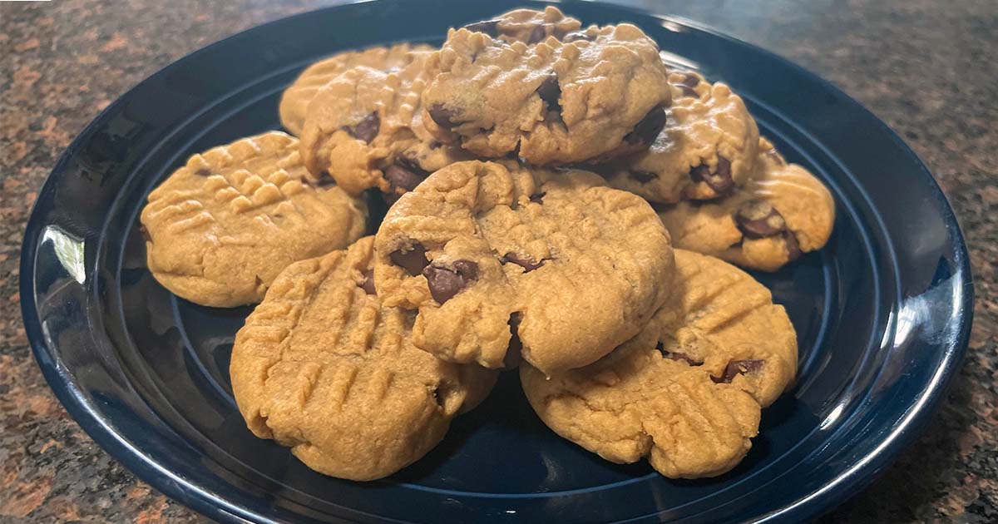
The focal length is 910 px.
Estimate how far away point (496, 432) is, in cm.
23.4
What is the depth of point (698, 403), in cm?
22.1
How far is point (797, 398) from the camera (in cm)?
23.7
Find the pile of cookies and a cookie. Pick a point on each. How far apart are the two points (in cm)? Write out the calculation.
Pile of cookies: pixel (500, 246), depth ≈ 22.7 cm
Cookie: pixel (522, 264), depth ≈ 22.2 cm
Gap in the image plane ≈ 0.7 cm
Depth gap = 22.7 - 22.2 = 0.5 cm
Straight-line distance = sqrt(gap in the image plane^2 + depth gap^2) = sqrt(0.7^2 + 0.5^2) = 0.9 cm
